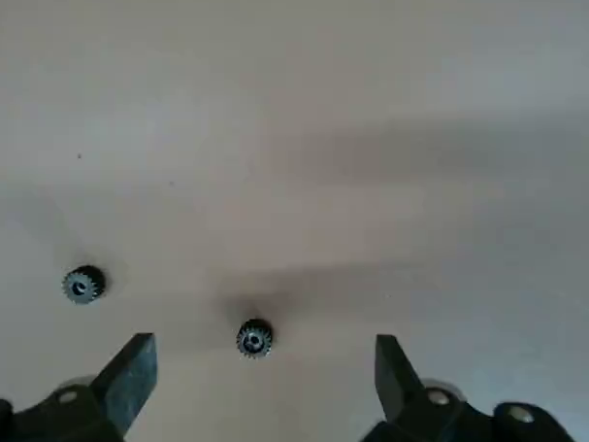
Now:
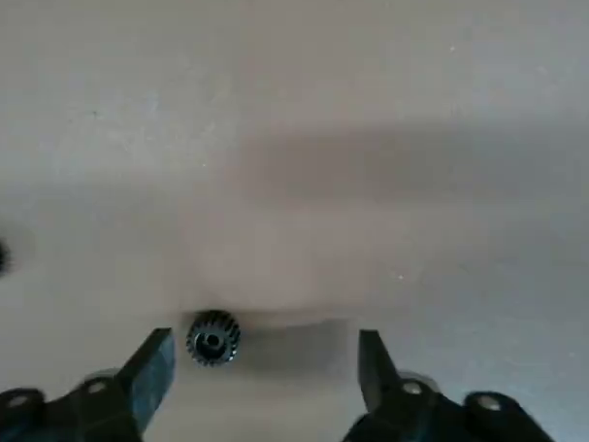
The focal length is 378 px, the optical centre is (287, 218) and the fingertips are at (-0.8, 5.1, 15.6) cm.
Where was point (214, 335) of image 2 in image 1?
[255, 337]
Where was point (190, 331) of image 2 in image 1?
[239, 333]
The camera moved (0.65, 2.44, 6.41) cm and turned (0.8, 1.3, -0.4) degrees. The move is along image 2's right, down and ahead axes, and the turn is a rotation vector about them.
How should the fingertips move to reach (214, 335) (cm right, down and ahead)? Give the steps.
Match in image 1: (255, 337)
Lens distortion: small
With the camera's turn undone = (255, 337) rotated by (-0.8, -1.3, 0.4) degrees = (245, 343)
Disparity in x = 245 - 214 = 31 px
Pixels from centre = 245 - 287 = -42 px
Depth = (focal length * move right - pixels from centre * move ahead) / disparity = (378 * 0.65 - (-42) * 6.41) / 31 = (245.7 - (-269.22)) / 31 = 514.92 / 31 = 16.6 cm
Right of the camera = (x - centre x) * depth / focal length = (214 - 287) * 16.6 / 378 = -3.2 cm
Down from the camera = (y - centre y) * depth / focal length = (335 - 218) * 16.6 / 378 = 5.1 cm
Offset = (right, down, depth) - fingertips = (-3.2, 5.1, 16.6) - (-0.8, 5.1, 15.6) = (-2.4, 0.0, 1.0) cm
Between the fingers? maybe
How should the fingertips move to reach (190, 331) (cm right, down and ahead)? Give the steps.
Match in image 1: (239, 333)
Lens distortion: small
With the camera's turn undone = (239, 333) rotated by (-0.8, -1.3, 0.4) degrees = (229, 339)
Disparity in x = 229 - 190 = 39 px
Pixels from centre = 229 - 287 = -58 px
Depth = (focal length * move right - pixels from centre * move ahead) / disparity = (378 * 0.65 - (-58) * 6.41) / 39 = (245.7 - (-371.78)) / 39 = 617.48 / 39 = 15.8 cm
Right of the camera = (x - centre x) * depth / focal length = (190 - 287) * 15.8 / 378 = -4.1 cm
Down from the camera = (y - centre y) * depth / focal length = (331 - 218) * 15.8 / 378 = 4.7 cm
Offset = (right, down, depth) - fingertips = (-4.1, 4.7, 15.8) - (-0.8, 5.1, 15.6) = (-3.3, -0.4, 0.2) cm
Between the fingers? maybe
